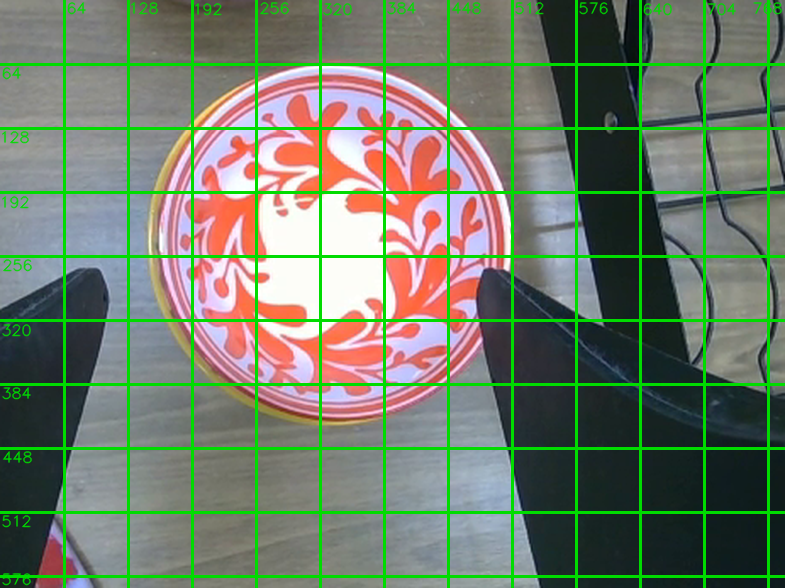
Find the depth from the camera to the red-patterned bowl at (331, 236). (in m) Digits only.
0.257
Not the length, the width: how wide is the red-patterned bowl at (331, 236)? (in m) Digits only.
0.119
